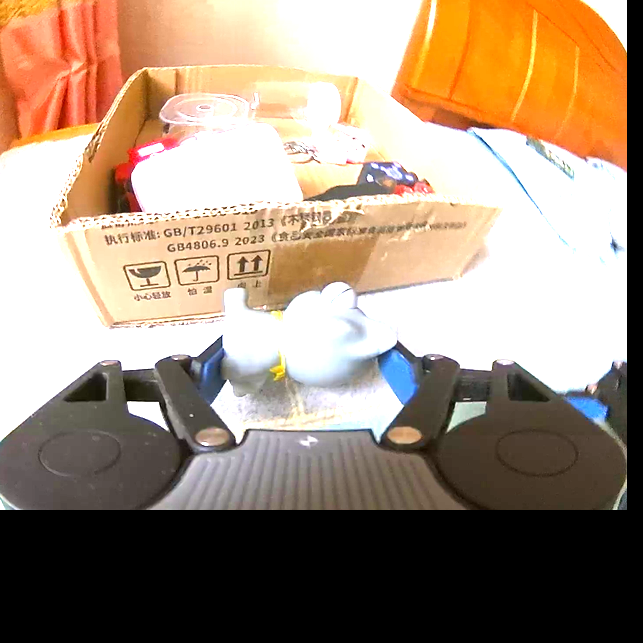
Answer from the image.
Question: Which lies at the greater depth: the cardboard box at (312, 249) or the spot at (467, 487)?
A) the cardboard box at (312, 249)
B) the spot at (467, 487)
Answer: A)

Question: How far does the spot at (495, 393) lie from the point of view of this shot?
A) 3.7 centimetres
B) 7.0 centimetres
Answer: B)

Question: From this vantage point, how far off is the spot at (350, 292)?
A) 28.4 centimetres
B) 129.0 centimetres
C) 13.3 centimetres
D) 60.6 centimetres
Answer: C)

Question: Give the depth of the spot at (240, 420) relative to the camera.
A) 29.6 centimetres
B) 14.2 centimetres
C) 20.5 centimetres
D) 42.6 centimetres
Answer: B)

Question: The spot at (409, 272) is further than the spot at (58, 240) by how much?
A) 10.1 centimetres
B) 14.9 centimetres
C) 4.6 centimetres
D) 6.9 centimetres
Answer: A)

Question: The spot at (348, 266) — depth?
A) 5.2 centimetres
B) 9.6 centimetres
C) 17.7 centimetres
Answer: C)

